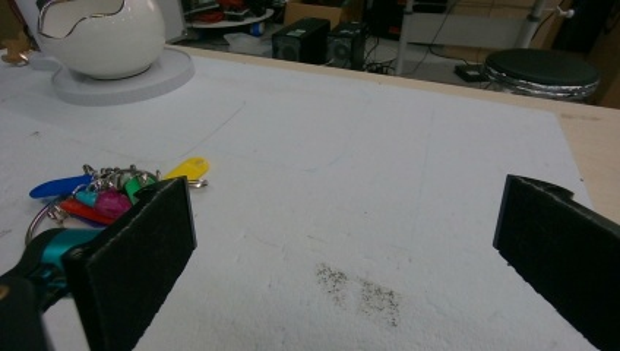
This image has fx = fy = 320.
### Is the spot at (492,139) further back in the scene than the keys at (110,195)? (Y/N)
Y

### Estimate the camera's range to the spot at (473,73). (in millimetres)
1975 millimetres, roughly.

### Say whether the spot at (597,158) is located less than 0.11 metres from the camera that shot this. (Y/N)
N

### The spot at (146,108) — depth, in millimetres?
Close to 353 millimetres.

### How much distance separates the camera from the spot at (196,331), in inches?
Around 6.4 inches.

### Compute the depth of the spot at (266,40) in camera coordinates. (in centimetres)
Roughly 266.9 centimetres from the viewpoint.

